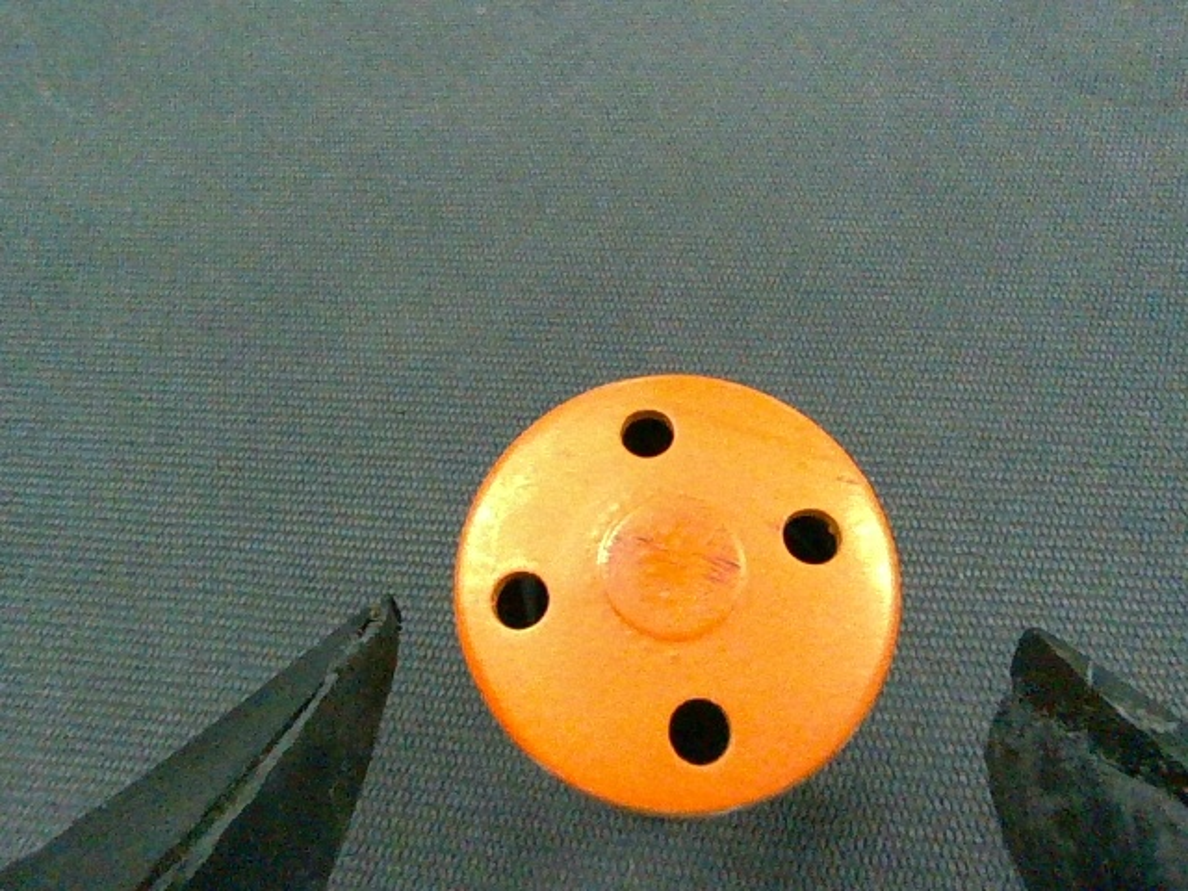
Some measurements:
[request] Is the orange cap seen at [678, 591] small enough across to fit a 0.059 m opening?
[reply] yep
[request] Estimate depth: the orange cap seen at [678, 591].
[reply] 3.0 in
